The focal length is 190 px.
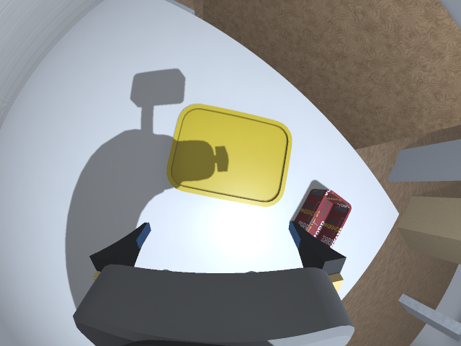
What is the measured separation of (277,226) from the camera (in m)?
0.33

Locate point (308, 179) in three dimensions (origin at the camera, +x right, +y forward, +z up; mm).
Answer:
(144, 341, -13)

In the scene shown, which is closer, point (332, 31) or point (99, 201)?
point (99, 201)

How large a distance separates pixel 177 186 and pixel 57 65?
46.9cm

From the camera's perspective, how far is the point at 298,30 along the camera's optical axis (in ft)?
1.74

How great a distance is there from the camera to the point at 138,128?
318 mm

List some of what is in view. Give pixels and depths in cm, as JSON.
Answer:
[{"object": "tray", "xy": [230, 156], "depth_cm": 32.7}, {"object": "bin", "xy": [326, 216], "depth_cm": 33.8}]

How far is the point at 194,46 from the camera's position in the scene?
0.33m

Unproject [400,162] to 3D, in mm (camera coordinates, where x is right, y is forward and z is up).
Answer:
(1569, 1314, 103)

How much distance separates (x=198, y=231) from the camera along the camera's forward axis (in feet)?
1.05

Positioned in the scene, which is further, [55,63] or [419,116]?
[419,116]

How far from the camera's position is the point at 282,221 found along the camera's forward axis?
1.094 ft

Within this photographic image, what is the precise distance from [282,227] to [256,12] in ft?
2.49

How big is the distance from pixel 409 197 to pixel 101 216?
2358mm

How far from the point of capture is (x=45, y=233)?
0.29m

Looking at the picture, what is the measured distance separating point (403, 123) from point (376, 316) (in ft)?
7.34

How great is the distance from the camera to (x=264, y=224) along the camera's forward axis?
1.084 feet

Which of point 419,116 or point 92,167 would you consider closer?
point 92,167
